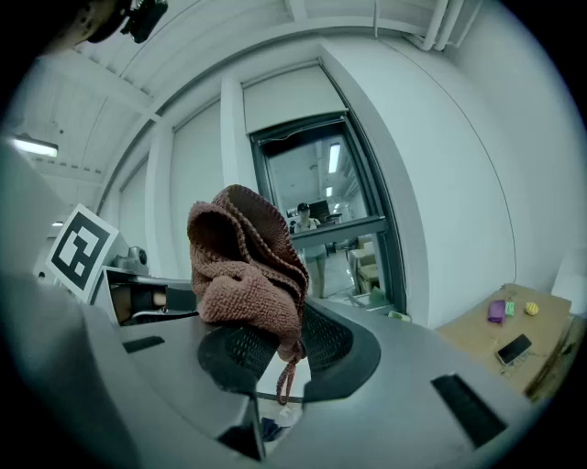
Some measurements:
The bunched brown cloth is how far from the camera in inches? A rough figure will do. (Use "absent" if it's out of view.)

about 3 inches

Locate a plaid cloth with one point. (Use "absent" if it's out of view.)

absent

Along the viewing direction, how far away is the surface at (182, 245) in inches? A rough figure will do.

about 38 inches

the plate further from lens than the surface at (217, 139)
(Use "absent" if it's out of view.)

absent

